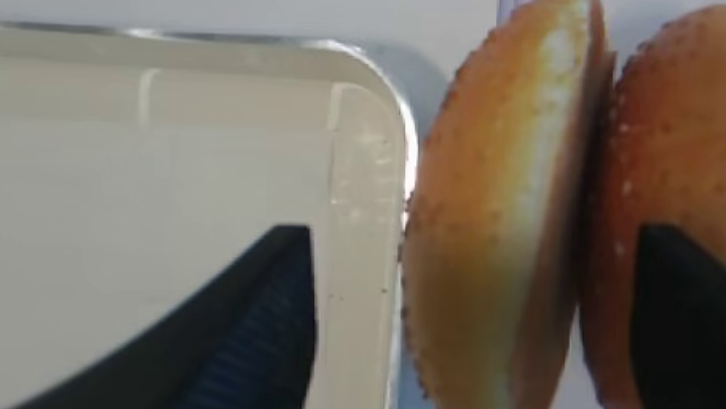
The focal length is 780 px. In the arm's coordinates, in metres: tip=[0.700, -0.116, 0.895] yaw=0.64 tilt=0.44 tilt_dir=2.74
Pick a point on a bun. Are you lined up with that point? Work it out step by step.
Bun: pixel (490, 288)
Going straight down, the gripper lands at: (472, 276)
Error right in the picture ~ 0.002 m
Error up in the picture ~ -0.002 m
Picture right, in the arm's axes = (cos(yaw), sin(yaw)) = (cos(0.64), sin(0.64)) = (0.802, 0.597)
Picture up, in the arm's axes = (-sin(yaw), cos(yaw)) = (-0.597, 0.802)
Move = error right * picture right + error up * picture up = 0.002 * (0.802, 0.597) + (-0.002) * (-0.597, 0.802) = (0.003, 0.000) m
New position = tip + move = (0.700, -0.116) + (0.003, 0.000) = (0.703, -0.116) m
Length of the move = sqrt(0.003**2 + 0.000**2) = 0.003 m
Lined up (within 0.02 m)? 0.003 < 0.02, so yes
